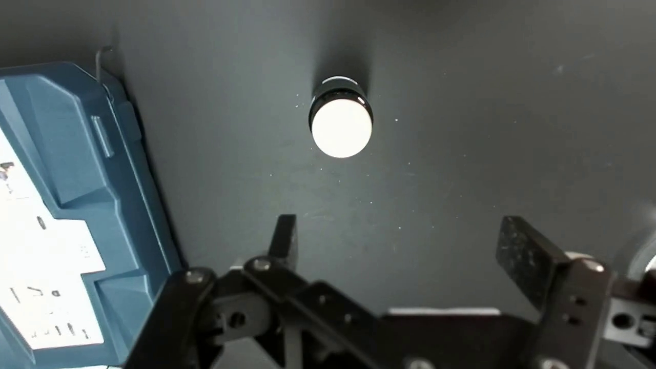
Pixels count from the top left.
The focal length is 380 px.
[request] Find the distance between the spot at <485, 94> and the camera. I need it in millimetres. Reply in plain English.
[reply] Relative to the camera, the spot at <485, 94> sits at a depth of 443 mm.
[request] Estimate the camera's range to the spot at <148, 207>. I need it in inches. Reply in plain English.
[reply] The distance between the lens and the spot at <148, 207> is 17.8 in.
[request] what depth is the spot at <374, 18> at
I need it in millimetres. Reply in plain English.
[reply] The camera is separated from the spot at <374, 18> by 406 mm.
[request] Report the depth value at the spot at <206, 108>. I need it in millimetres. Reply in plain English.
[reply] The spot at <206, 108> lies at roughly 445 mm from the camera.
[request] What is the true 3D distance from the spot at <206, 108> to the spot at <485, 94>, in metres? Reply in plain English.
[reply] The actual distance between the spot at <206, 108> and the spot at <485, 94> is close to 0.330 m.
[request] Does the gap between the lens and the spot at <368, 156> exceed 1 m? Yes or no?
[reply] no
